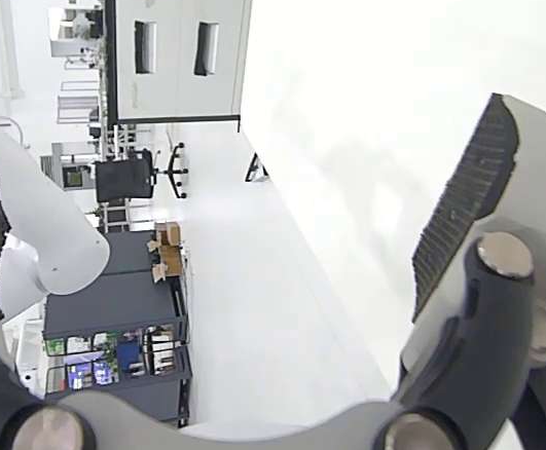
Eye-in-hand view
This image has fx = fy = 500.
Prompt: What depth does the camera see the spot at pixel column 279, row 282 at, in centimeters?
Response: 277.2 centimeters

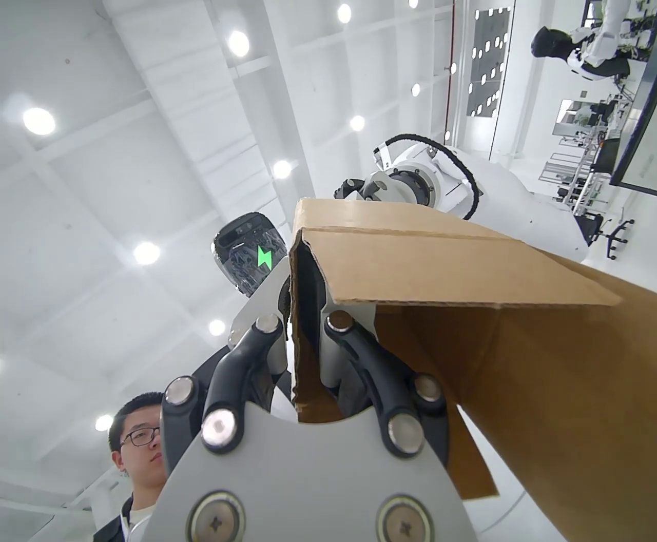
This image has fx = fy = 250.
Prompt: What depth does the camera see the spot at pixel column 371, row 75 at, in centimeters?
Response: 406.6 centimeters

